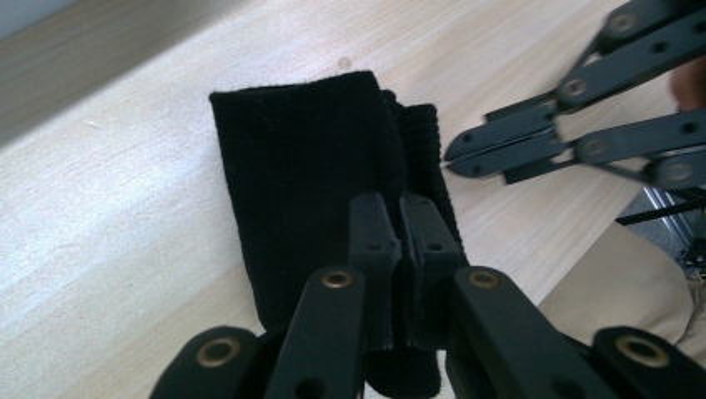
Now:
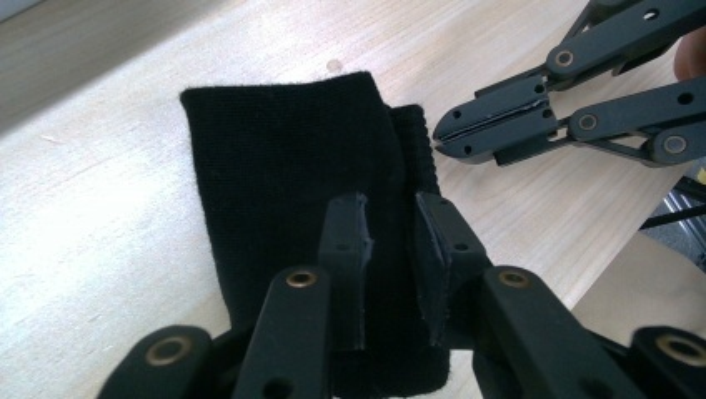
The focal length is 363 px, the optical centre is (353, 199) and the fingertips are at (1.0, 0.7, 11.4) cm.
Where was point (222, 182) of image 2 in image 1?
[248, 180]
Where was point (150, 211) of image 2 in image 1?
[179, 191]
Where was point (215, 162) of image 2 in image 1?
[242, 161]
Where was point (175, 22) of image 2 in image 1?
[201, 19]
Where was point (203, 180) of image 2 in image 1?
[231, 178]
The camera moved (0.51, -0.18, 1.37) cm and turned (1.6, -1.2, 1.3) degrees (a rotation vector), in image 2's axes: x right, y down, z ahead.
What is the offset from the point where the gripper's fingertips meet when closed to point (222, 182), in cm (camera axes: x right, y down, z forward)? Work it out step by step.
Match in image 1: (248, 180)
Lens distortion: small
Without the rotation = (248, 180) rotated by (-1.6, 1.2, -1.3) degrees = (256, 193)
Shift in x = 256 − 222 = 34 px
Pixels from centre = 256 − 353 = -97 px
Depth = (focal length × move right − pixels from centre × move ahead) / shift = (363 × 0.51 − (-97) × 1.37) / 34 = (185.13 − (-132.89)) / 34 = 318.02 / 34 = 9.4 cm
Right of the camera = (x − centre x) × depth / focal length = (222 − 353) × 9.4 / 363 = -3.4 cm
Down from the camera = (y − centre y) × depth / focal length = (182 − 199) × 9.4 / 363 = -0.4 cm
Offset = (right, down, depth) − fingertips = (-3.4, -0.4, 9.4) − (1.0, 0.7, 11.4) = (-4.4, -1.1, -2.0) cm
Between the fingers? maybe
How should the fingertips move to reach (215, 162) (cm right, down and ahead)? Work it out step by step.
Match in image 1: (242, 161)
Lens distortion: small
Without the rotation = (242, 161) rotated by (-1.6, 1.2, -1.3) degrees = (250, 174)
Shift in x = 250 − 215 = 35 px
Pixels from centre = 250 − 353 = -103 px
Depth = (focal length × move right − pixels from centre × move ahead) / shift = (363 × 0.51 − (-103) × 1.37) / 35 = (185.13 − (-141.11)) / 35 = 326.24 / 35 = 9.3 cm
Right of the camera = (x − centre x) × depth / focal length = (215 − 353) × 9.3 / 363 = -3.5 cm
Down from the camera = (y − centre y) × depth / focal length = (162 − 199) × 9.3 / 363 = -0.9 cm
Offset = (right, down, depth) − fingertips = (-3.5, -0.9, 9.3) − (1.0, 0.7, 11.4) = (-4.5, -1.6, -2.1) cm
Between the fingers? no
